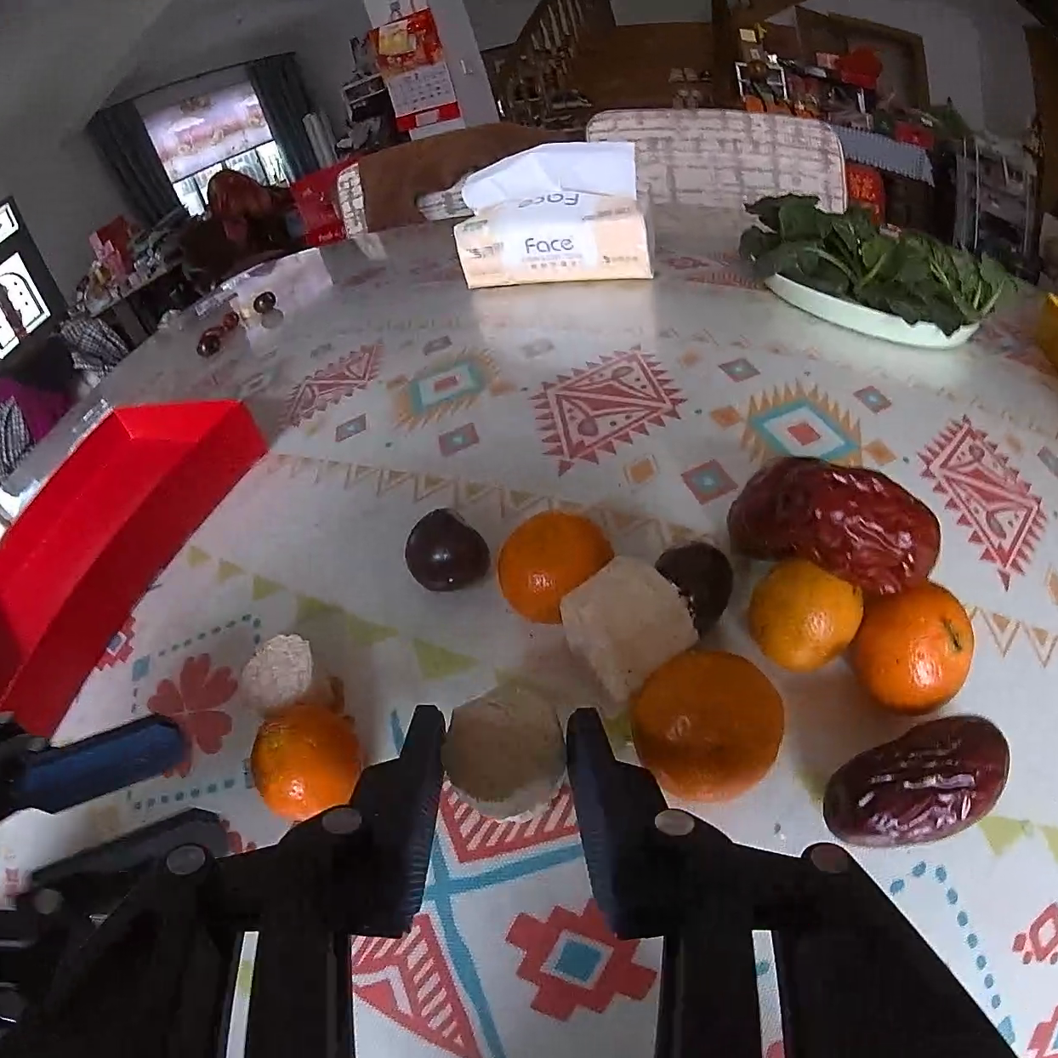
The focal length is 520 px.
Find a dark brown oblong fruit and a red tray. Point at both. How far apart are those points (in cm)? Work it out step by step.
Dark brown oblong fruit: at (445, 554), depth ≈ 16.3 cm
Red tray: at (62, 581), depth ≈ 25.9 cm
Difference across the image ≈ 27.7 cm
Depth difference = 25.9 - 16.3 = 9.6 cm
Total distance = √(difference across the image² + depth difference²) = √(27.7² + 9.6²) = 29.3 cm
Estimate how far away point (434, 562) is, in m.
0.164
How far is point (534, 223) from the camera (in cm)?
29.4
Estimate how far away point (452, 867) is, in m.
0.122
